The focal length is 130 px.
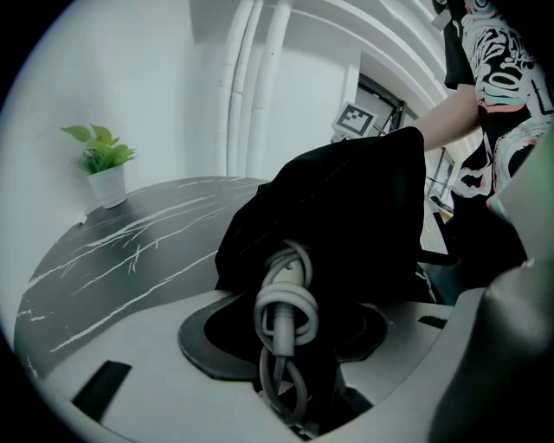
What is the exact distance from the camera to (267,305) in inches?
3.00

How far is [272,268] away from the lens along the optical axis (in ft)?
0.306

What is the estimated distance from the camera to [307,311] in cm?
7.0

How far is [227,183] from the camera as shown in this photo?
1.351ft

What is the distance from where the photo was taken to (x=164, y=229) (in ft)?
0.592

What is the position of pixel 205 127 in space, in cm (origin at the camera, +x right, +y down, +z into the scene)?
(-40.3, -50.6, 56.6)

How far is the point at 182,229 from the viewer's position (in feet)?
0.621

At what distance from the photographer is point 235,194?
1.127 ft

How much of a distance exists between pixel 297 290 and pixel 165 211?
298mm

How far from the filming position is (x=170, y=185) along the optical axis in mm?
346

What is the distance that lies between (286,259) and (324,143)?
1.016 metres

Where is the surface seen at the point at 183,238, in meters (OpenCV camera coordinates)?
(-0.147, 0.028, 0.174)

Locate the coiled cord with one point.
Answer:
(284, 298)

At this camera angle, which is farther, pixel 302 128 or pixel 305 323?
pixel 302 128

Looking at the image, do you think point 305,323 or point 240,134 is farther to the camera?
point 240,134

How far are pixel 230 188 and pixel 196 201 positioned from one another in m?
0.124

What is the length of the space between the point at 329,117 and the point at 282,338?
3.658 ft

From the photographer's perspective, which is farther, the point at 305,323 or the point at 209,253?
the point at 209,253
